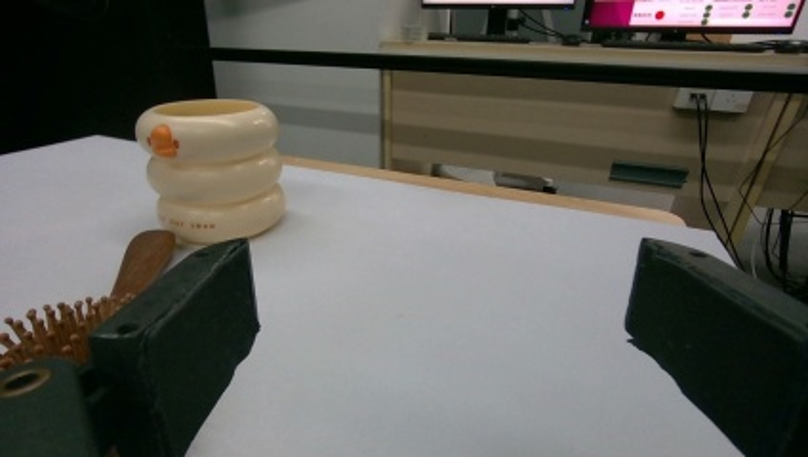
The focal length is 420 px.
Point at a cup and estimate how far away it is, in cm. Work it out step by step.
Position in the image: (210, 170)
Opposite edges: (148, 178), (280, 163)
Size in the image = sqrt((280 - 148)**2 + (178 - 163)**2) = 133 px
Real size ~ 9.8 cm
Depth = focal length * real size / size in the image = 420 * 9.8 / 133 = 30.9 cm
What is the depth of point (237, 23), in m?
1.62
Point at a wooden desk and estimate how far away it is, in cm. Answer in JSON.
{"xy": [589, 105], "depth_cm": 128.4}
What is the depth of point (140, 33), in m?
1.28
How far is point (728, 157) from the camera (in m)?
1.19
